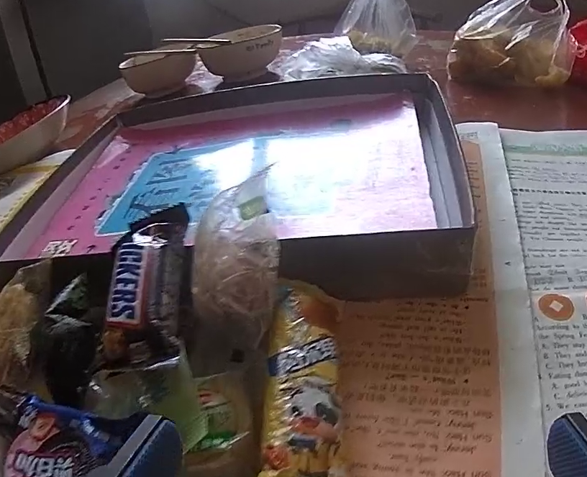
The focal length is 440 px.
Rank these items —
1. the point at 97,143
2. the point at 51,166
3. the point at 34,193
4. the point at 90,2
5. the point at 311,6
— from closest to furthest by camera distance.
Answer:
the point at 34,193 < the point at 97,143 < the point at 51,166 < the point at 90,2 < the point at 311,6

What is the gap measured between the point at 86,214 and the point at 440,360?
277 millimetres

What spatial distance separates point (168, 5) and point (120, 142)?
3.832ft

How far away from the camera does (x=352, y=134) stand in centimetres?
33.2

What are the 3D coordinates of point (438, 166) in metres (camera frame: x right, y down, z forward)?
(0.090, -0.047, 0.268)

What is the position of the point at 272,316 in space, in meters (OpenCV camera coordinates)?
(-0.009, 0.031, 0.176)

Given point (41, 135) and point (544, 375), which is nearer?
point (544, 375)

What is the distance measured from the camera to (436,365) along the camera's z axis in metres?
0.17

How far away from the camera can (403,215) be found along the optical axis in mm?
240

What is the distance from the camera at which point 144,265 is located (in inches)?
6.85

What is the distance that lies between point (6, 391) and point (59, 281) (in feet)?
0.23

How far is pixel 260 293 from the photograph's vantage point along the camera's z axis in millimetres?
168

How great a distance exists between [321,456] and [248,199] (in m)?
0.10

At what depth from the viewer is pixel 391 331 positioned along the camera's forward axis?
192mm

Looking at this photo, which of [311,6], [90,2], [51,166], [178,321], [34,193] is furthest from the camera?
[311,6]

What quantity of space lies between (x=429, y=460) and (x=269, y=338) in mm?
76

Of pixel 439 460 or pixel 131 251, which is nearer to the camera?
pixel 439 460

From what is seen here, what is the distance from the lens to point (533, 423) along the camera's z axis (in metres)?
0.14

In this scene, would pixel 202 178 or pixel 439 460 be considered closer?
pixel 439 460

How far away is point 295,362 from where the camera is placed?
15.6 centimetres

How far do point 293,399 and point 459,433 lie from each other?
65 millimetres

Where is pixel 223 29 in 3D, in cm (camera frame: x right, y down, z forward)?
(-25.2, -69.2, 133.9)

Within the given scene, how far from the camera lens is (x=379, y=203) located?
0.26 meters
